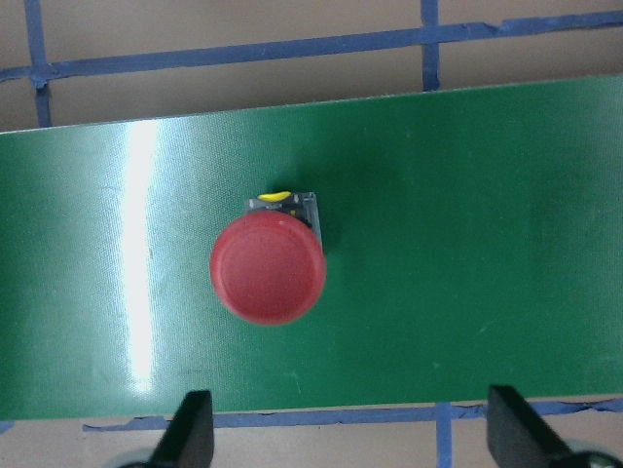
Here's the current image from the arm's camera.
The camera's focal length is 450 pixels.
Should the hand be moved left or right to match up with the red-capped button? left
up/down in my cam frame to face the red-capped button up
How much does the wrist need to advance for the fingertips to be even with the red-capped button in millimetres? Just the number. 18
